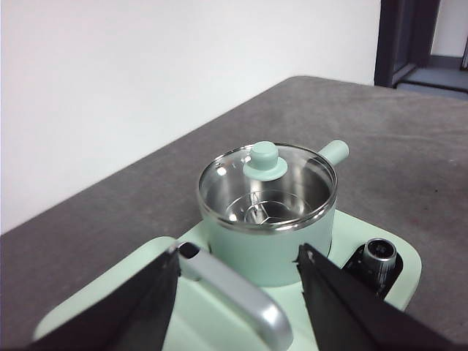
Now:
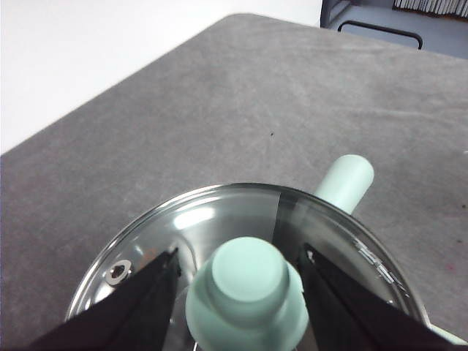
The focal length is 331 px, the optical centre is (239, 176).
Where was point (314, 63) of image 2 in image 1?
[348, 107]
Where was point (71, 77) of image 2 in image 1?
[185, 114]
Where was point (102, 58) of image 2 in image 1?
[204, 104]
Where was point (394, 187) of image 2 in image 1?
[388, 179]
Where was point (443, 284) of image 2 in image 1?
[406, 228]
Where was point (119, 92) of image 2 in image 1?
[212, 125]
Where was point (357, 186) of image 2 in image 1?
[337, 154]
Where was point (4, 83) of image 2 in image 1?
[151, 115]
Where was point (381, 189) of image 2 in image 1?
[378, 179]
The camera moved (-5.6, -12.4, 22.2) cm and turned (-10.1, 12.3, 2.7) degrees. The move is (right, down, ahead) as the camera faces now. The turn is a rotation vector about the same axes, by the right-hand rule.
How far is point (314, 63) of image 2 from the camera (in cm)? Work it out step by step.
In image 1: (348, 107)
Lens distortion: small
Without the rotation = (348, 107) rotated by (10.1, -12.3, -2.7) degrees = (272, 44)
Parallax in x = 272 - 314 = -42 px
Pixels from centre = 272 - 239 = 33 px
Depth = (focal length · move right - pixels from centre · move ahead) / parallax = (331 · (-5.6) - 33 · 22.2) / (-42) = (-1853.6 - 732.6) / (-42) = -2586.2 / (-42) = 61.6 cm
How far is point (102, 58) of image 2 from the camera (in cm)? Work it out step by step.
In image 1: (204, 104)
Lens distortion: small
Without the rotation = (204, 104) rotated by (10.1, -12.3, -2.7) degrees = (120, 38)
Parallax in y = 38 - 58 = -20 px
Pixels from centre = 38 - 176 = -138 px
Depth = (focal length · move down - pixels from centre · move ahead) / parallax = (331 · (-12.4) - (-138) · 22.2) / (-20) = (-4104.4 - (-3063.6)) / (-20) = -1040.8 / (-20) = 52.0 cm
